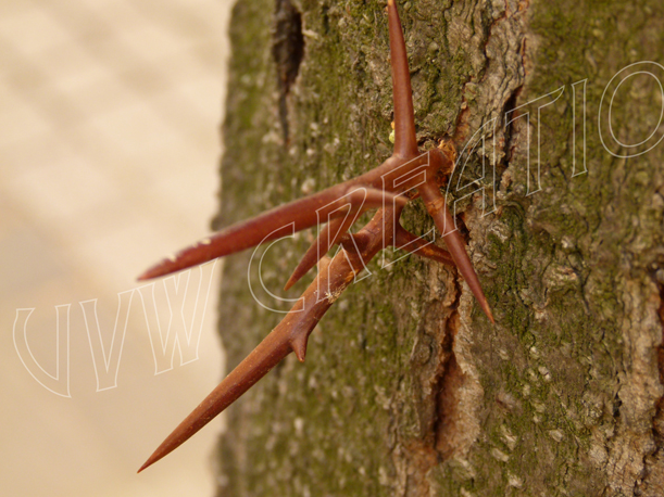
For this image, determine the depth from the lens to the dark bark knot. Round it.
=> 26 cm.
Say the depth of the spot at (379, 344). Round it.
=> 25 cm.
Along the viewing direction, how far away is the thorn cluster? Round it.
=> 18 cm.
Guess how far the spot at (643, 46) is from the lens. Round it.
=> 18 cm.
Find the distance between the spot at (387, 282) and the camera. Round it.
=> 24 cm.
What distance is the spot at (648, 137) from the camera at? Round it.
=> 18 cm.
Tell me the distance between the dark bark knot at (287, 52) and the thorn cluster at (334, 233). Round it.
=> 10 cm.
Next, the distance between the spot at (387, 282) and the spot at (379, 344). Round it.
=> 2 cm.
